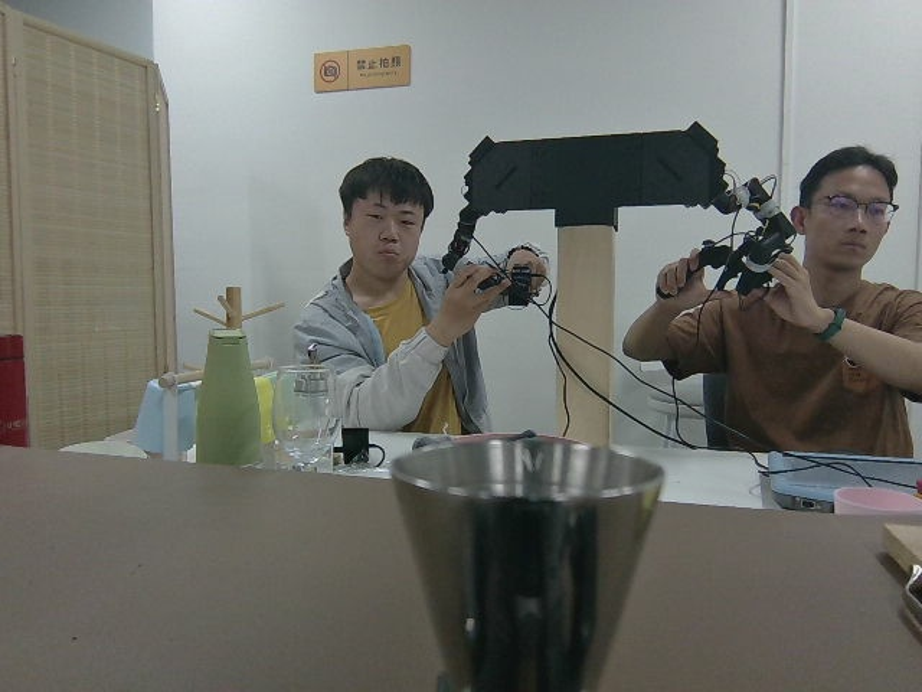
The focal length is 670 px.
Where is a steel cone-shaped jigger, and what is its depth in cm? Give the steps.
Position in the image: (526, 529)
Endpoints: (418, 565), (634, 565)
Apparent size = 634 - 418 = 216 px
Real size ≈ 7.8 cm
Depth = focal length * real size / apparent size = 670 * 7.8 / 216 = 24.2 cm
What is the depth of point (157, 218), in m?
1.95
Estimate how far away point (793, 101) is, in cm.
221.9
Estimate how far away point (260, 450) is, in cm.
77.0
